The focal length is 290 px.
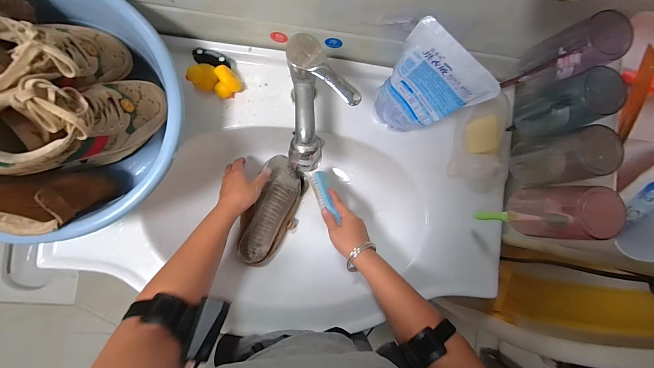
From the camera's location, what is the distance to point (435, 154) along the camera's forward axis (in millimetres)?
547

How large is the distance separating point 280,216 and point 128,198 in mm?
276

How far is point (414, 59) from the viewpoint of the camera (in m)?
0.388

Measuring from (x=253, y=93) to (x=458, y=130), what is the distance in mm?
381

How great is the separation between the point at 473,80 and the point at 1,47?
0.550 meters

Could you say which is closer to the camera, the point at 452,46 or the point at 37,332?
the point at 452,46

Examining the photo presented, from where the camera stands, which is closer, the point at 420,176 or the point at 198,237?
the point at 198,237

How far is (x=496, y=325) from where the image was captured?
677 millimetres

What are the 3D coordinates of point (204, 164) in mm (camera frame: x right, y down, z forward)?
(-234, -37, 547)

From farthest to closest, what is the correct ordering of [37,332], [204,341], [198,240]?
[37,332] → [198,240] → [204,341]

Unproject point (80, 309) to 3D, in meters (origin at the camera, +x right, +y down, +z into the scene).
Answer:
(-1.078, 0.550, 1.252)

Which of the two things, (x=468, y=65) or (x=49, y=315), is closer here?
(x=468, y=65)

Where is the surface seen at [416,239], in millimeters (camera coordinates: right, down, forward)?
(175, 107, 558)

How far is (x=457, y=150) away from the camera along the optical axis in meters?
0.540

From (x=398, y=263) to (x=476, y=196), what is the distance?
0.201 m

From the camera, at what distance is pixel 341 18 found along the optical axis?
425 mm

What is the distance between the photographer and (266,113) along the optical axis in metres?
0.526

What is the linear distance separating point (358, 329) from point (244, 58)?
20.79 inches

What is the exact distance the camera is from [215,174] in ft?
1.856

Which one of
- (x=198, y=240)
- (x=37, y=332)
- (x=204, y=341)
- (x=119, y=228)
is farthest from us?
(x=37, y=332)

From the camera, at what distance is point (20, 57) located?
280 millimetres

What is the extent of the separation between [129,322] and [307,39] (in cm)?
39.3

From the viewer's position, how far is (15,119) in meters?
0.314
